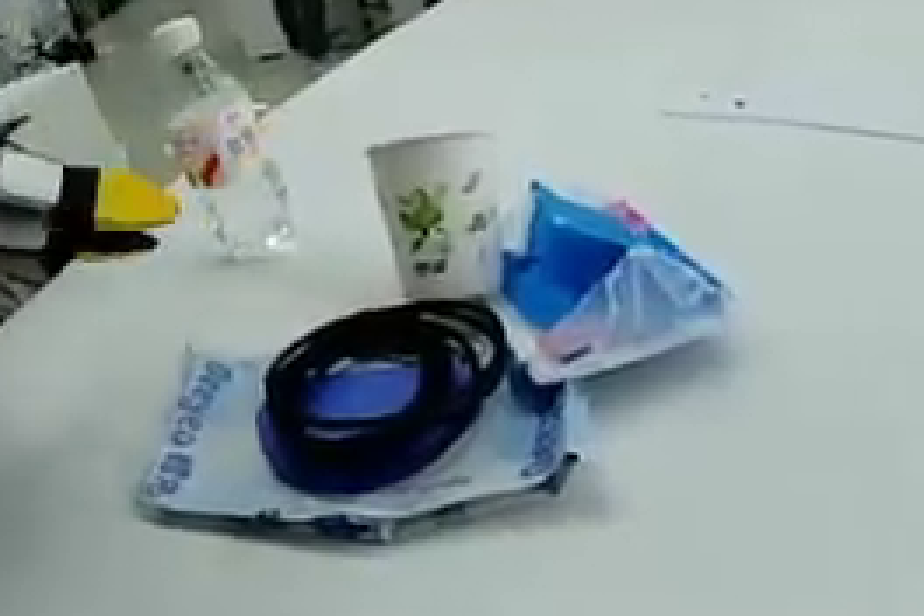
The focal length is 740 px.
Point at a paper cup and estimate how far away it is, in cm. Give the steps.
Pixel: (435, 180)
Edges: (430, 139), (446, 299)
Apparent size = √((446 - 430)² + (299 - 139)²) = 161 px
Actual size ≈ 7.8 cm
Depth = focal length × actual size / apparent size = 740 × 7.8 / 161 = 35.9 cm
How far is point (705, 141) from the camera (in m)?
0.472
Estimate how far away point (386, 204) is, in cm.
35.7
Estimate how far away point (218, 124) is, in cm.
44.4
